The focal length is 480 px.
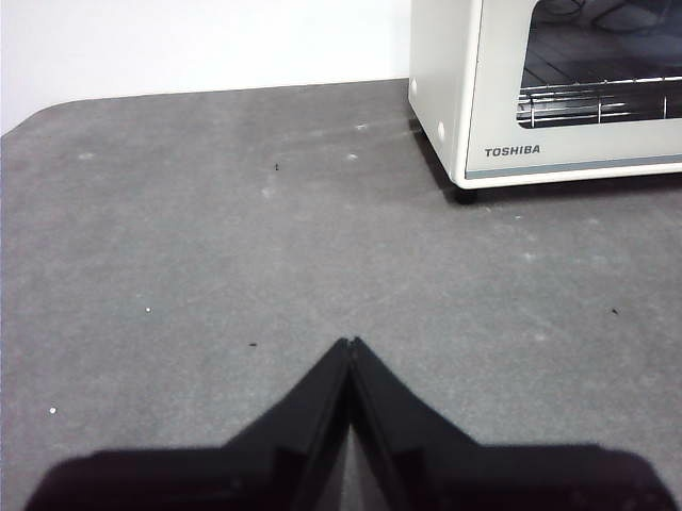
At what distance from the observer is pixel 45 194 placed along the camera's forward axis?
1.484 ft

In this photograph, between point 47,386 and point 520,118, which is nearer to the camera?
point 47,386

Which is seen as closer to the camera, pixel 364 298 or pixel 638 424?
pixel 638 424

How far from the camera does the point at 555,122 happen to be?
1.135 ft

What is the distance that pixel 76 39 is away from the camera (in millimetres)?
642

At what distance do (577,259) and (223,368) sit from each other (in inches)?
9.57

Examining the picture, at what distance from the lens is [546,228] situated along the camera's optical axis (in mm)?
366

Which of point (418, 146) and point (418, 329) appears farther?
point (418, 146)

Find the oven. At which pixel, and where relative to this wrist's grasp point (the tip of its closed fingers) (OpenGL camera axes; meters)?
(512,97), offset (0.110, 0.138, -0.209)

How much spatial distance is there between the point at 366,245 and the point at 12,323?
0.24m

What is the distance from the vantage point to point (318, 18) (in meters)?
0.65

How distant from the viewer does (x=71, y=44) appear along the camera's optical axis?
645 mm

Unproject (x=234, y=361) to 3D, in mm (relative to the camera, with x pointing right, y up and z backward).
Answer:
(-65, -60, -275)

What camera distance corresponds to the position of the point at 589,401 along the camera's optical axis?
0.24 metres

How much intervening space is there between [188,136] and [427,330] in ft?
1.31

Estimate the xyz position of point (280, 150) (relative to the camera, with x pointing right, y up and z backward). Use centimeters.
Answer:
(-7.2, 11.2, -51.0)

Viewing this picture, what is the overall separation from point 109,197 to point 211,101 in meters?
0.27

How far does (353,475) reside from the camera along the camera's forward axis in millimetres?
216
